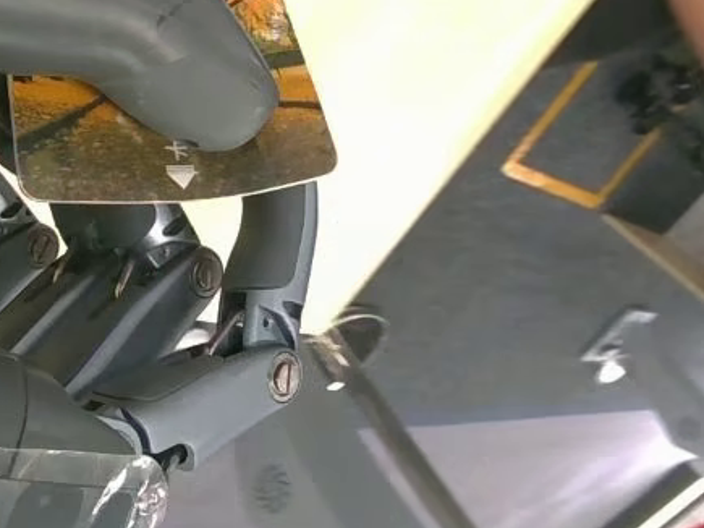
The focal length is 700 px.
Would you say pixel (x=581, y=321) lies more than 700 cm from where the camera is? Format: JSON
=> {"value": false}
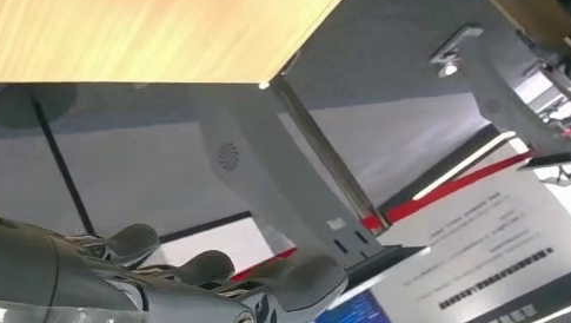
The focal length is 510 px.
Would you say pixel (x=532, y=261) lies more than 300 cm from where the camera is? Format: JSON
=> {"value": true}
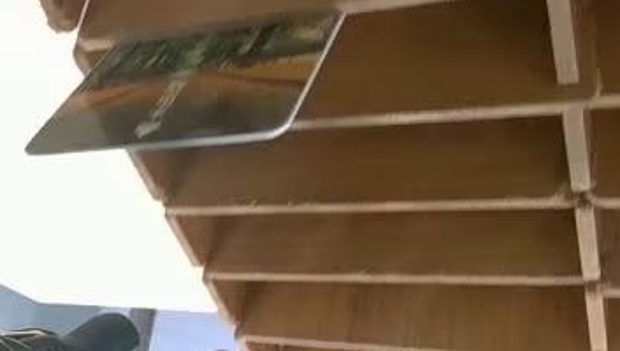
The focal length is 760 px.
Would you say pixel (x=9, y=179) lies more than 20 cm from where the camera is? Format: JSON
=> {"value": true}
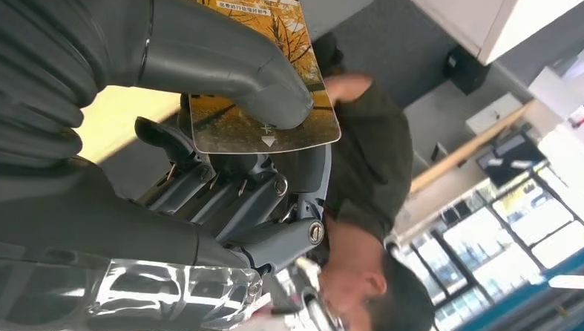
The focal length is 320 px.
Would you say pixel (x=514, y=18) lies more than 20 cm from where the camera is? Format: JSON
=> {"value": true}
